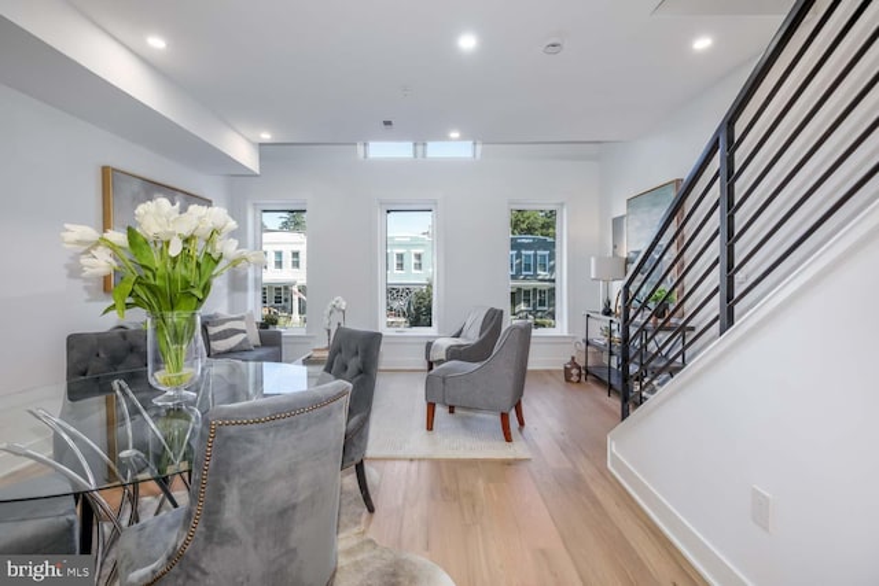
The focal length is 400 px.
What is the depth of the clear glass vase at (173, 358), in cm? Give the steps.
Opposite edges: (175, 311), (175, 405)
True span: about 39.3 cm
Span in the image = 405 - 311 = 94 px
Distance from the camera = focal length * true span / span in the image = 400 * 39.3 / 94 = 167.2 cm
